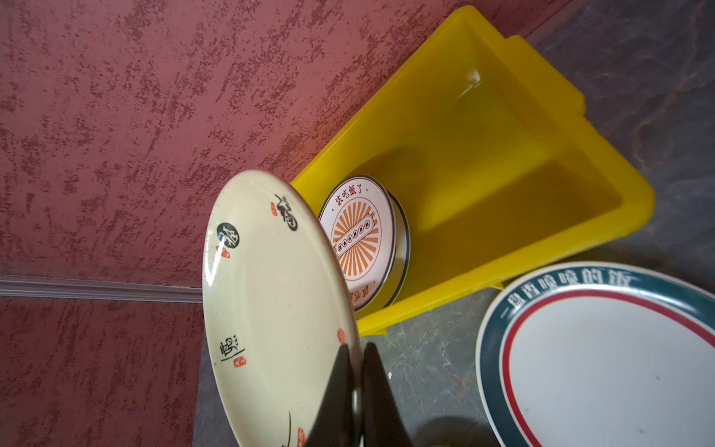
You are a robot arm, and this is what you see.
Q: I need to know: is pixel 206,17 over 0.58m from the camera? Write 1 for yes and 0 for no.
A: 0
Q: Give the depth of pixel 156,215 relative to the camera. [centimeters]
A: 46.3cm
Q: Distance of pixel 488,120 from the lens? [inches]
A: 11.8in
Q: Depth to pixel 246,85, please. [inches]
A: 11.7in
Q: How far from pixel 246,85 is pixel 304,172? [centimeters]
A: 12.8cm
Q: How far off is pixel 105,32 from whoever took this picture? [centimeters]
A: 23.2cm
